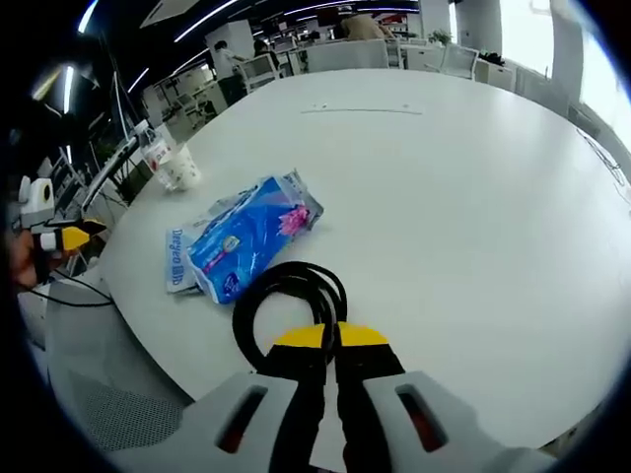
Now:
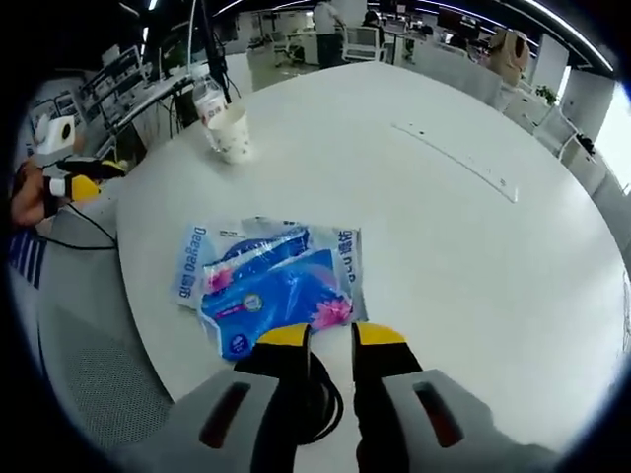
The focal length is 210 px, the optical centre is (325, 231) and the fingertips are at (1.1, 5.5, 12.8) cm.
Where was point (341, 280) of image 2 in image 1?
[292, 195]
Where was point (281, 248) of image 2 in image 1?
[241, 205]
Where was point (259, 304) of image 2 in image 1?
[237, 242]
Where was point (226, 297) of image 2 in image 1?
[208, 246]
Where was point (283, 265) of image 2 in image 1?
[245, 206]
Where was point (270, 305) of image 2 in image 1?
[246, 238]
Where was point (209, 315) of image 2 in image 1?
[198, 266]
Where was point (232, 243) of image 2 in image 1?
[204, 227]
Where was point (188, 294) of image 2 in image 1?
[181, 280]
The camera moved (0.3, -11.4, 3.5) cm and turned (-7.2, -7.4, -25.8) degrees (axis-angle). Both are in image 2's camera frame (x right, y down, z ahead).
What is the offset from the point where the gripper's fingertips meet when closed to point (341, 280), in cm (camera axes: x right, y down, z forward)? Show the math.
Same point in image 1: (292, 195)
Lens distortion: small
Corrected for the turn = (292, 195) rotated by (7.2, 7.4, 25.8) degrees = (343, 163)
Parallax in y = 163 - 280 = -117 px
Pixels from centre = 163 - 231 = -68 px
Depth = (focal length · move down - pixels from centre · move ahead) / parallax = (210 · (-11.4) - (-68) · 3.5) / (-117) = (-2394 - (-238)) / (-117) = -2156 / (-117) = 18.4 cm
Right of the camera = (x - centre x) · depth / focal length = (341 - 325) · 18.4 / 210 = 1.4 cm
Down from the camera = (y - centre y) · depth / focal length = (280 - 231) · 18.4 / 210 = 4.3 cm
From the fingertips = (right, down, depth) - fingertips = (1.4, 4.3, 18.4) - (1.1, 5.5, 12.8) = (0.3, -1.2, 5.6) cm
Would the fingertips close on that exact spot? no
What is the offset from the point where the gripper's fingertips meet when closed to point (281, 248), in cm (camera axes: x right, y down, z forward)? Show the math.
Same point in image 1: (241, 205)
Lens distortion: small
Corrected for the turn = (241, 205) rotated by (7.2, 7.4, 25.8) degrees = (293, 152)
Parallax in y = 152 - 248 = -96 px
Pixels from centre = 152 - 231 = -79 px
Depth = (focal length · move down - pixels from centre · move ahead) / parallax = (210 · (-11.4) - (-79) · 3.5) / (-96) = (-2394 - (-276.5)) / (-96) = -2117.5 / (-96) = 22.1 cm
Right of the camera ≈ -4.7 cm
Down from the camera ≈ 1.9 cm
From the fingertips = (right, down, depth) - fingertips = (-4.7, 1.9, 22.1) - (1.1, 5.5, 12.8) = (-5.8, -3.6, 9.3) cm
Would the fingertips close on that exact spot? no
